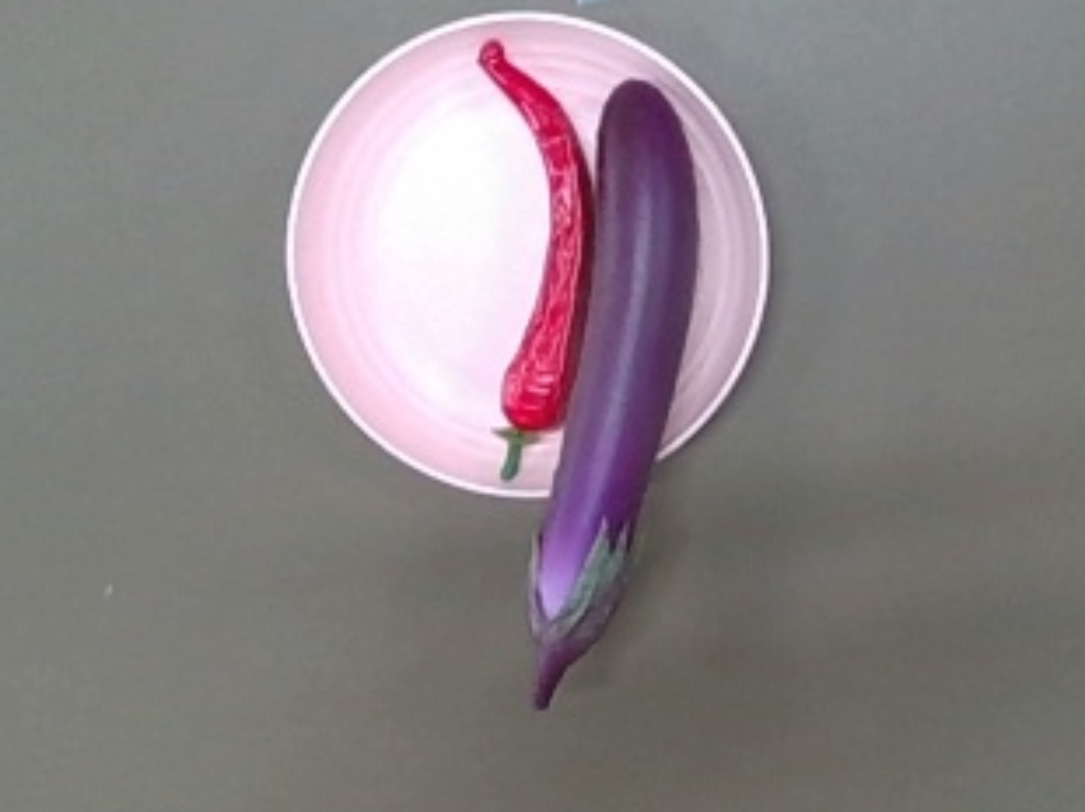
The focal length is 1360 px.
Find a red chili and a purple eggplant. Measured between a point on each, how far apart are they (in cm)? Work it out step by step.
Red chili: at (533, 393), depth ≈ 55.4 cm
Purple eggplant: at (642, 201), depth ≈ 51.5 cm
Gap across the image ≈ 8.7 cm
Depth gap = 55.4 - 51.5 = 3.9 cm
Straight-line distance = sqrt(gap across the image^2 + depth gap^2) = sqrt(8.7^2 + 3.9^2) = 9.5 cm
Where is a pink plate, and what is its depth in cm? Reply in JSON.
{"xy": [418, 211], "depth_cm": 57.2}
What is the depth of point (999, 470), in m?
0.576
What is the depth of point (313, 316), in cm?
56.0
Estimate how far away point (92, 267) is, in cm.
59.1
